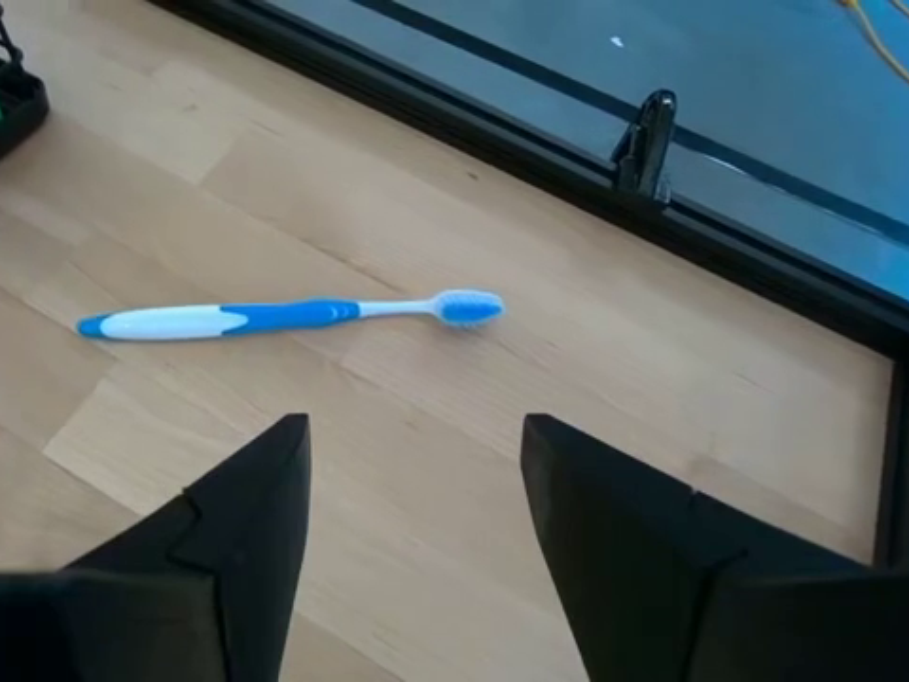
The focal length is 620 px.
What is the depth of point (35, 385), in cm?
24.5
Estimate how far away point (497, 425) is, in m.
0.260
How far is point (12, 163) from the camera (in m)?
0.295
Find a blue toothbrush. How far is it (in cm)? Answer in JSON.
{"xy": [283, 317], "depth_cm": 26.4}
